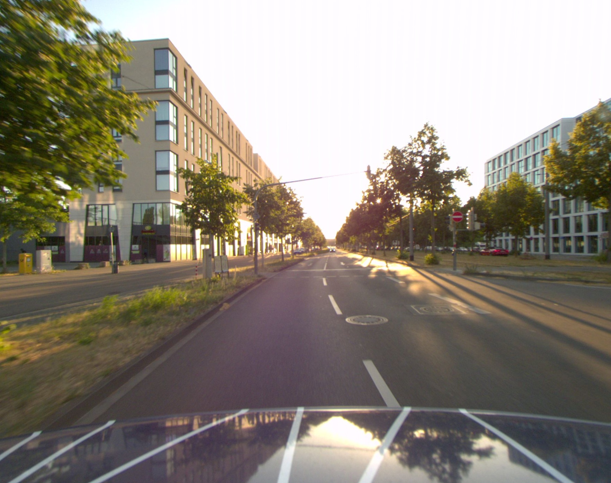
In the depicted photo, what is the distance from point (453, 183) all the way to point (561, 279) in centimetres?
999

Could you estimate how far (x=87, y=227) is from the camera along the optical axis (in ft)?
120

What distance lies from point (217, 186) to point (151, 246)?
28.1 meters

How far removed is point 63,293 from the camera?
1317 centimetres

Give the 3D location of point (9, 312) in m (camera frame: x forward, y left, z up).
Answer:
(9.29, 8.92, -2.15)

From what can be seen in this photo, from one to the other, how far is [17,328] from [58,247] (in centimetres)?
3704

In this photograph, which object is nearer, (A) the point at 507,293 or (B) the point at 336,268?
(A) the point at 507,293

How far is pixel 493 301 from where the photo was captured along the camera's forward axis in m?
8.77

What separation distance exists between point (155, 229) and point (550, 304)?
3639 centimetres

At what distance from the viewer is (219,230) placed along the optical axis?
1376cm

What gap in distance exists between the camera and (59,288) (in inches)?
568

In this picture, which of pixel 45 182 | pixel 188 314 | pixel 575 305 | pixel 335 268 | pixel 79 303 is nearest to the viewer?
pixel 45 182

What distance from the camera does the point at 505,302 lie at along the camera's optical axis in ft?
28.3

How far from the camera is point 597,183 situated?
20818 millimetres

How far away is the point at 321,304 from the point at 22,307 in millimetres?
9834

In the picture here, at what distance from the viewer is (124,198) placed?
36.0m

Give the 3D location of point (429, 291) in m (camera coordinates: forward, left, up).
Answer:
(11.08, -4.32, -1.76)

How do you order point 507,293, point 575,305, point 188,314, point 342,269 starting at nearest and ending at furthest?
point 188,314, point 575,305, point 507,293, point 342,269

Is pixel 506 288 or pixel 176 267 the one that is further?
pixel 176 267

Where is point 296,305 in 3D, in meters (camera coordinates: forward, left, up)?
(9.15, 0.29, -1.86)

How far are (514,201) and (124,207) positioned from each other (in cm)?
4076

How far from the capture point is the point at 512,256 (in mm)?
32262

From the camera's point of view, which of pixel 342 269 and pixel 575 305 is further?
pixel 342 269
